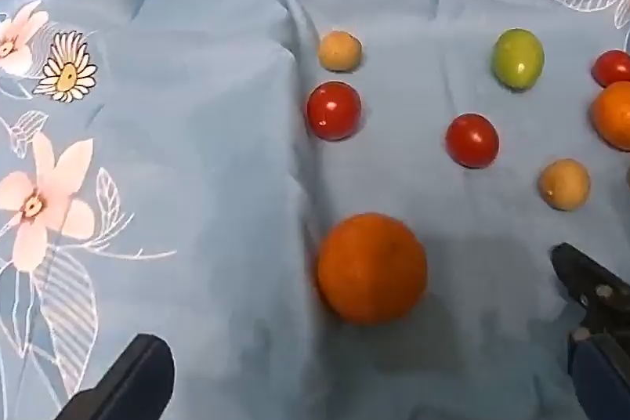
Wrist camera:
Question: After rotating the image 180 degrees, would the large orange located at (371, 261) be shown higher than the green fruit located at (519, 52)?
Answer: Yes

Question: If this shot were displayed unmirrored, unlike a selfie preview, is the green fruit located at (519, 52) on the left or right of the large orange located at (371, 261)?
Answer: Right

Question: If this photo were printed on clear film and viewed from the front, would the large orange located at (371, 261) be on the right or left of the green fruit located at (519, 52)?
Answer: Left

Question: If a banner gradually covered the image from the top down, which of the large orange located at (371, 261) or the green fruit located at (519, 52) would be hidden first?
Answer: The green fruit

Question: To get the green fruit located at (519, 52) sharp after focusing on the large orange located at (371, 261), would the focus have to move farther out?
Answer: Yes

